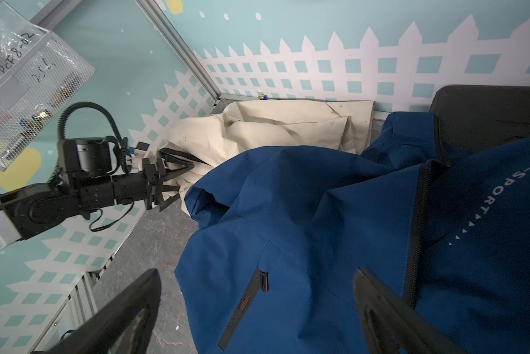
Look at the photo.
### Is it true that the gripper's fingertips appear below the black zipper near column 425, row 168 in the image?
Yes.

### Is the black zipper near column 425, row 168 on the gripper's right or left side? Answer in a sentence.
To line up with the black zipper near column 425, row 168, the gripper must shift right.

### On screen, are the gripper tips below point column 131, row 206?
Yes.

